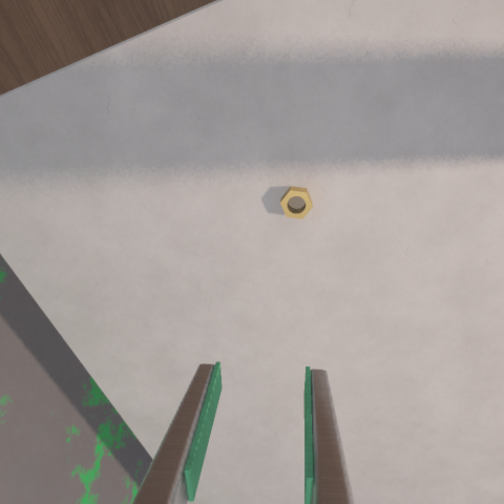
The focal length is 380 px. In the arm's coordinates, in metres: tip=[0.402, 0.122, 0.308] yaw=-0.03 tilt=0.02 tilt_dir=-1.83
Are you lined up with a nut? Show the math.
Nut: at (293, 211)
Where the gripper would land: (287, 187)
Offset right in the image ≈ 0.007 m
Offset up in the image ≈ -0.020 m
Image right, in the arm's axes = (cos(yaw), sin(yaw)) = (cos(-0.03), sin(-0.03)) = (1.000, -0.030)
Image up, in the arm's axes = (-sin(yaw), cos(yaw)) = (0.030, 1.000)
Move = offset right * image right + offset up * image up = 0.007 * (1.000, -0.030) + (-0.020) * (0.030, 1.000) = (0.006, -0.020) m
Target = tip + move = (0.402, 0.122) + (0.006, -0.020) = (0.408, 0.102) m
Distance to move = sqrt(0.006^2 + (-0.020)^2) = 0.021 m
Lined up (within 0.02 m)? 0.021 >= 0.02, so no
